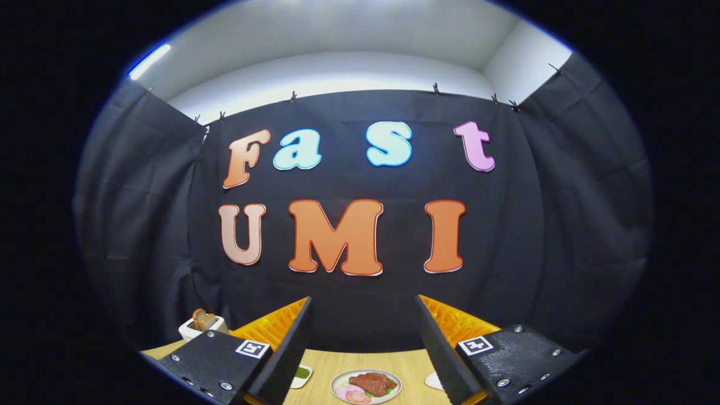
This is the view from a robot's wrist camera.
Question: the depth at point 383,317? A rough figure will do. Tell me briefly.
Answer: 61 centimetres.

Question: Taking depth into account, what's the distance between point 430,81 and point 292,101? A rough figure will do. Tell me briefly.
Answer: About 92 centimetres, straight-line.

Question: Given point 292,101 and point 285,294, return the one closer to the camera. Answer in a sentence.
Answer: Pretty sure it's point 285,294.

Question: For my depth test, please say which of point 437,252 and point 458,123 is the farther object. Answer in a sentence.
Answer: It would be point 458,123.

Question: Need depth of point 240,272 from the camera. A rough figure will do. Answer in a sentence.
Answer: The camera is 73 centimetres from point 240,272.

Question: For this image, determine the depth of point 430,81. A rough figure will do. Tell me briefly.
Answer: Around 107 centimetres.

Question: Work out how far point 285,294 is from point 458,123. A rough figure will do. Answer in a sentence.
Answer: They're about 111 centimetres apart.

